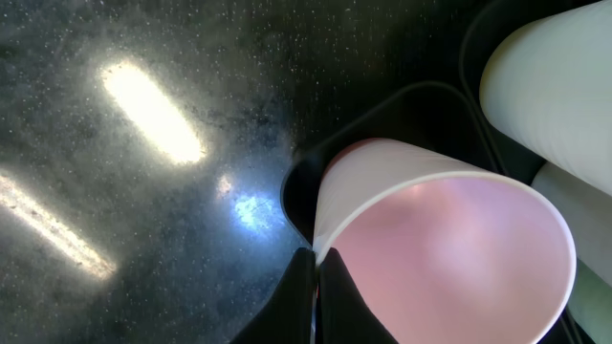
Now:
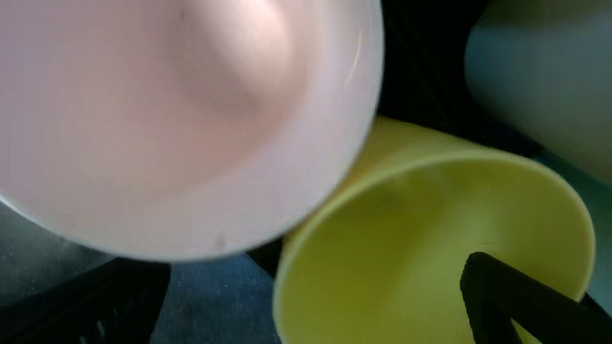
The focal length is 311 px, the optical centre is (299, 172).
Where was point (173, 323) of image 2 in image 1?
out of view
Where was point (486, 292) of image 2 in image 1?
on the gripper
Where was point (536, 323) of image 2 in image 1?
on the gripper
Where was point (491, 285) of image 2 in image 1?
on the gripper
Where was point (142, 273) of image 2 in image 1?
on the gripper
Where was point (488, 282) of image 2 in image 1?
on the gripper
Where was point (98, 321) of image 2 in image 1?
on the gripper
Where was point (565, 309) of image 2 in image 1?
on the gripper
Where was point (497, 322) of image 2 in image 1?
on the gripper
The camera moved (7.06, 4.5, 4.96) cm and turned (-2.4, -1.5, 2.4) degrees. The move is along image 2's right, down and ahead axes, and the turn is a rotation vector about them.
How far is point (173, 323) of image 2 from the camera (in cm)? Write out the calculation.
Match in image 1: out of view, so can't triangulate
Depth ≈ 17.3 cm
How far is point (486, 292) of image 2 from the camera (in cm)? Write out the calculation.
Match in image 1: it moves with the camera, so can't triangulate
Depth ≈ 8.6 cm
